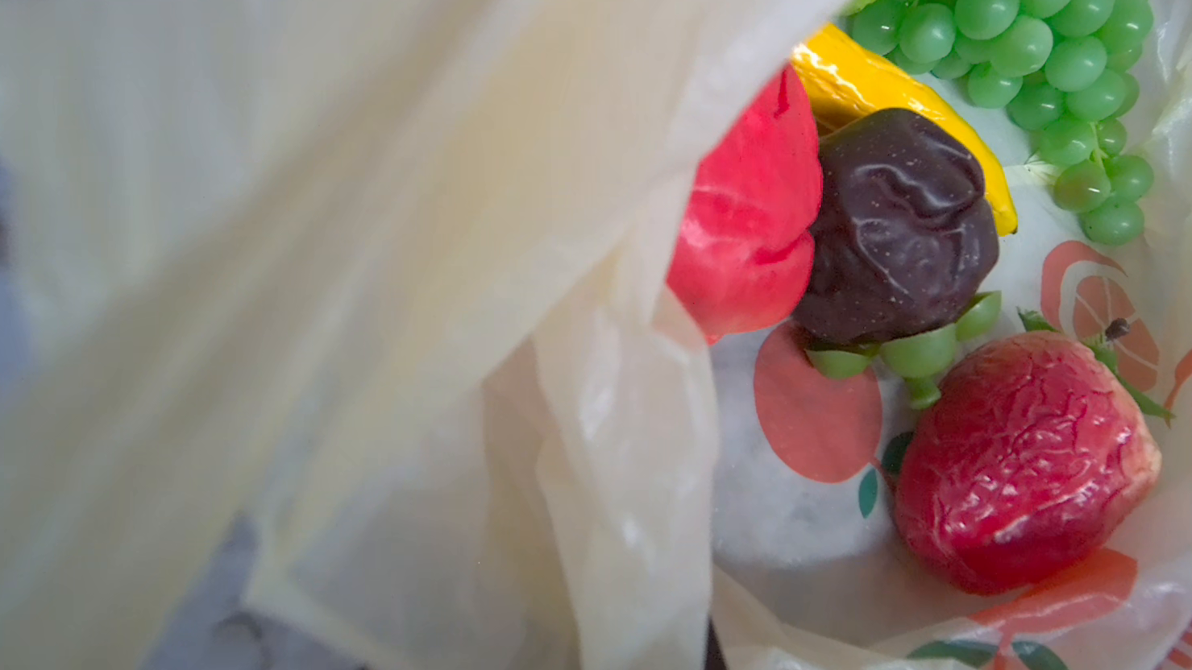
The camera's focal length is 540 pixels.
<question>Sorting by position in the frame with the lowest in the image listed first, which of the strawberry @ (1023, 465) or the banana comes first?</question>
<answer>the strawberry</answer>
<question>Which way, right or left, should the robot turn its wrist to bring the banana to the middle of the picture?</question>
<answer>right</answer>
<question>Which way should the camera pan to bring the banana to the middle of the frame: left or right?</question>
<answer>right</answer>
